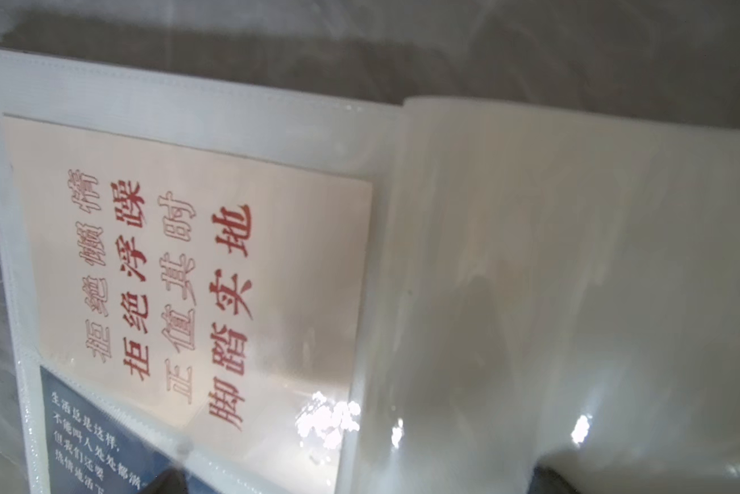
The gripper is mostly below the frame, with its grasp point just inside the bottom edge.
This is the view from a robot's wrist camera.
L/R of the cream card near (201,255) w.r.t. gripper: left
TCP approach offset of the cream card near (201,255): 35 mm
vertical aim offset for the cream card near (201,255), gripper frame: 44 mm up
